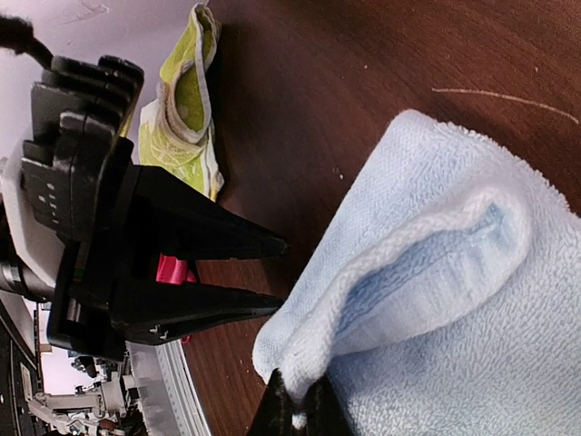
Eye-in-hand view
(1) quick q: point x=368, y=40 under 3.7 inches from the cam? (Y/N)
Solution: N
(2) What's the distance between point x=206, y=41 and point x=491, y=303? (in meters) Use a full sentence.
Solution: The direct distance between point x=206, y=41 and point x=491, y=303 works out to 0.301 meters.
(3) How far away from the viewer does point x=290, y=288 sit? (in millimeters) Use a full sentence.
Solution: Point x=290, y=288 sits 162 millimeters from the camera.
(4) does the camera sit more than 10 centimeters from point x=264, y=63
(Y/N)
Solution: Y
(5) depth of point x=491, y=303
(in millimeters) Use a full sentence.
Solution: Point x=491, y=303 has a depth from the camera of 77 millimeters.
